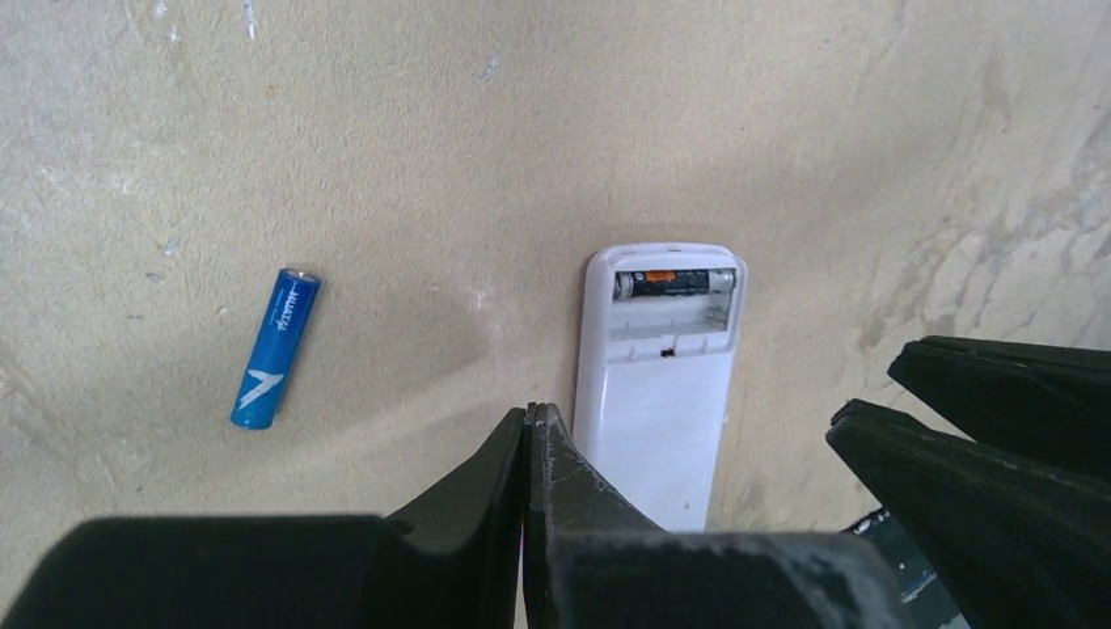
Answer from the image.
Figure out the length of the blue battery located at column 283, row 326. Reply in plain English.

Looks like 43 mm.

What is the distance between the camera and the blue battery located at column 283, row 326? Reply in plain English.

About 139 mm.

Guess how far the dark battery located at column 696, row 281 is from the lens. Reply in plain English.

The depth is 175 mm.

